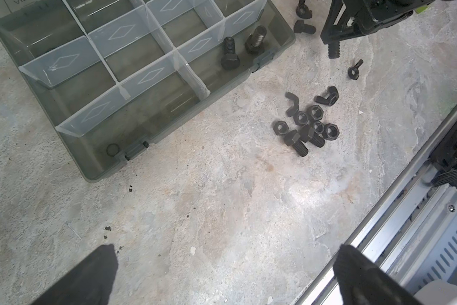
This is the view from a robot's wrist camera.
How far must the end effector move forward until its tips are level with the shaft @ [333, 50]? Around 28 centimetres forward.
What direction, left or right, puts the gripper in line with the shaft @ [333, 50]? right
